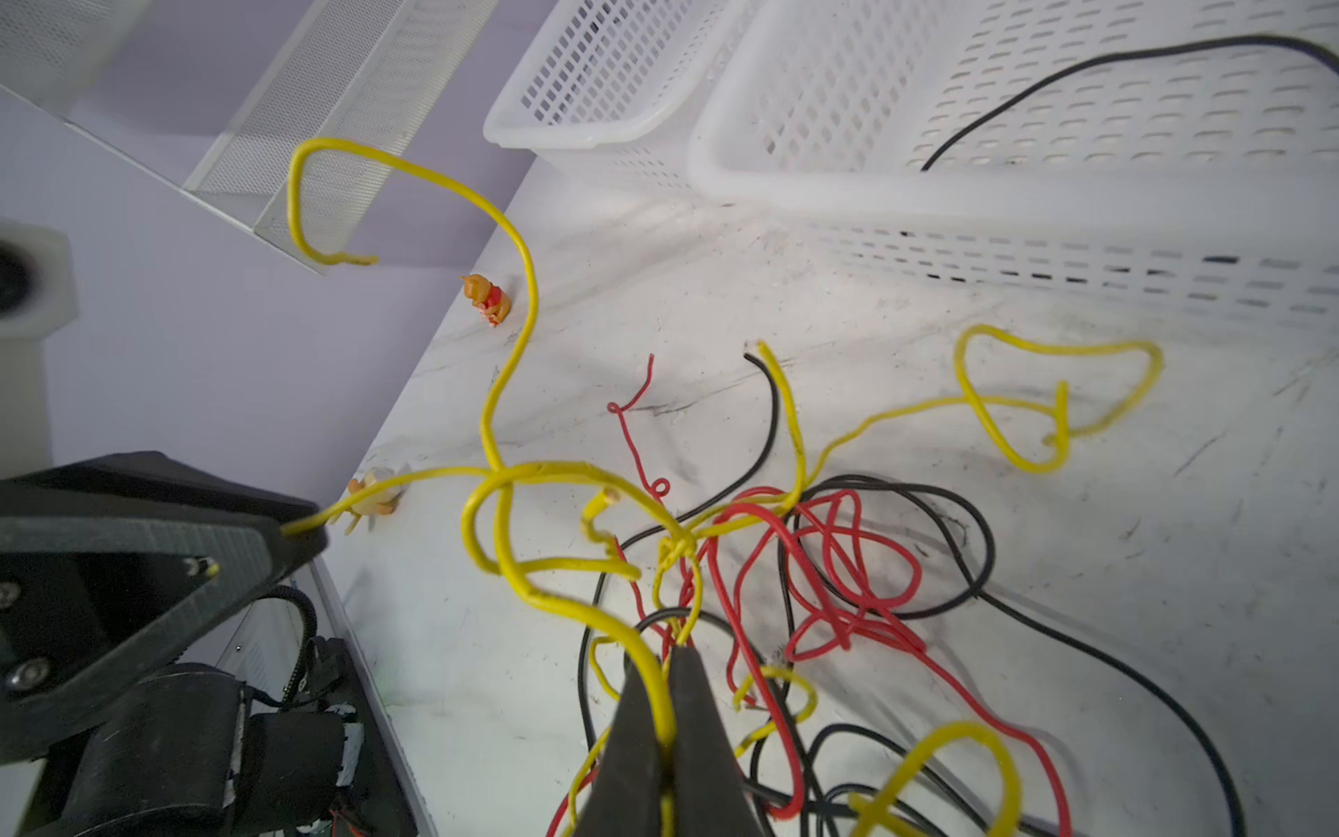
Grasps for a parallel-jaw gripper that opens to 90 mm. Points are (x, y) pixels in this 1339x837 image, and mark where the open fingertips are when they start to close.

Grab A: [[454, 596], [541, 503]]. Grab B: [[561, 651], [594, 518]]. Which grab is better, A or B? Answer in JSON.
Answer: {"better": "B", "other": "slips"}

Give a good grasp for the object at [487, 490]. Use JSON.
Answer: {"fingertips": [[478, 619], [521, 468]]}

